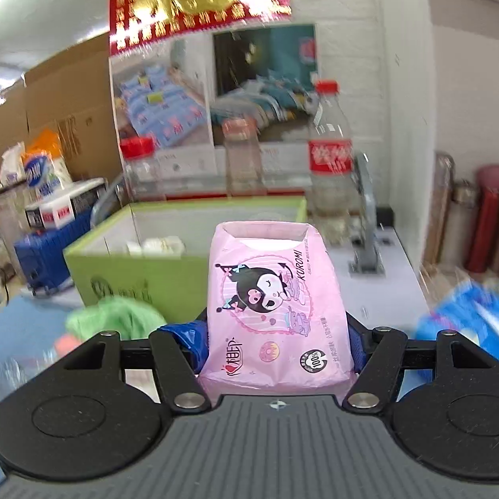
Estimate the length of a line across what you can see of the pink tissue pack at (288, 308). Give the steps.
Real span: about 5.4 cm
Opposite edges: (207, 310), (343, 308)
Apparent span = sqrt((343 - 207)^2 + (310 - 308)^2) = 136 px
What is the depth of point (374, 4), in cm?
37.4
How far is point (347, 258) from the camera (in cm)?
41.1
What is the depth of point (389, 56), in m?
0.395
